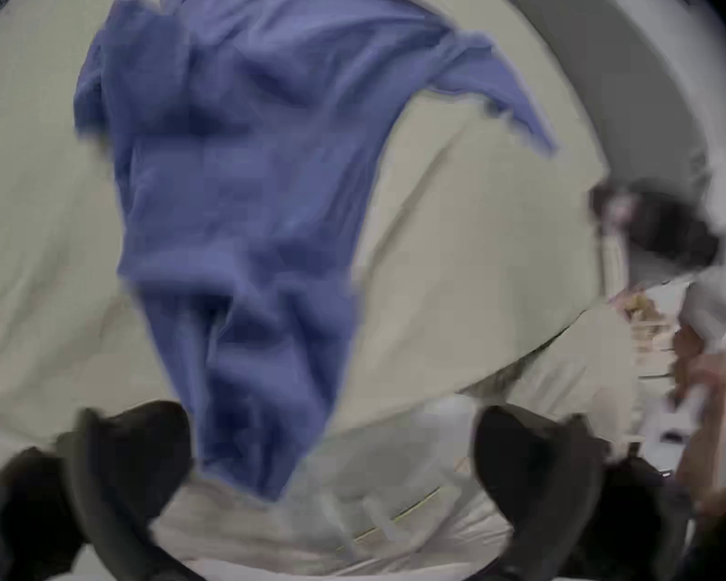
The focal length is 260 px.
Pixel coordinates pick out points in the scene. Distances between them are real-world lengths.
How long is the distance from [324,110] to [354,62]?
6.2 centimetres

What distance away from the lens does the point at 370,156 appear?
0.563ft

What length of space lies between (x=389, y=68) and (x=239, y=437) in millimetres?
318

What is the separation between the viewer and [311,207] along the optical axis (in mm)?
149

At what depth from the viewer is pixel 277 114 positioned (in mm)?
149

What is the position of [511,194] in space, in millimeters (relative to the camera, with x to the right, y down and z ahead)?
(161, -100, 241)

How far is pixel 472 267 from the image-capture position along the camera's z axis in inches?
8.28

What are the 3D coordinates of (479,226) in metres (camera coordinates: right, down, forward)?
(0.105, -0.056, 0.216)

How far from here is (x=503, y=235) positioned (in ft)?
0.757

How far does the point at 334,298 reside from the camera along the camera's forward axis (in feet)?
0.494

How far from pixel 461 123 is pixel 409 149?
91mm

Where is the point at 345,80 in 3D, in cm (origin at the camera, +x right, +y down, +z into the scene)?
(-1.0, -16.5, 16.2)

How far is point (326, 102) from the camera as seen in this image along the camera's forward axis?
0.160 metres

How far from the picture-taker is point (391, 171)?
180 mm

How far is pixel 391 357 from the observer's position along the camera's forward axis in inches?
7.07

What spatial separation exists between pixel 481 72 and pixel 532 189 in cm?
17.1
